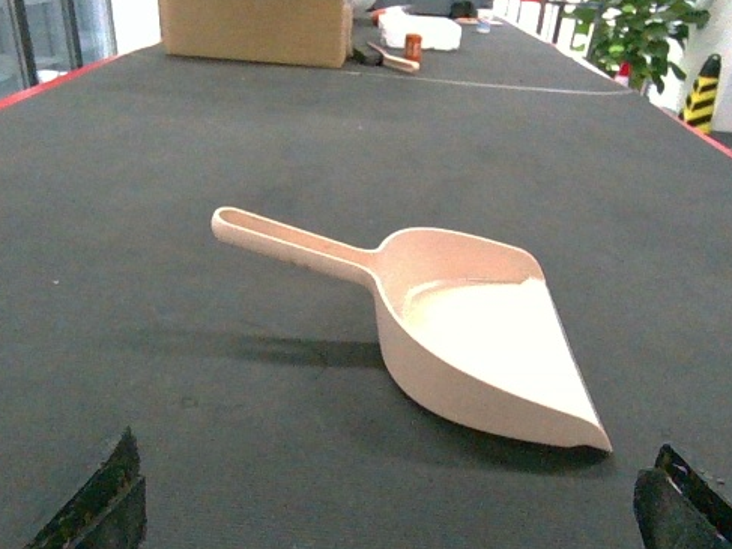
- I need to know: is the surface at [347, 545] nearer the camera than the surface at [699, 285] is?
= yes
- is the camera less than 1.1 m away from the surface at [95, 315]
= yes
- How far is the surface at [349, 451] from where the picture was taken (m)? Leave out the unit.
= 0.376
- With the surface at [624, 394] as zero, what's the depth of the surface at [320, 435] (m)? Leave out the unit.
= -0.060
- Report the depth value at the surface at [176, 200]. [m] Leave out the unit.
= 0.722
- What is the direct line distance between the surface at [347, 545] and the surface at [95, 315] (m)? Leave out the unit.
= 0.293
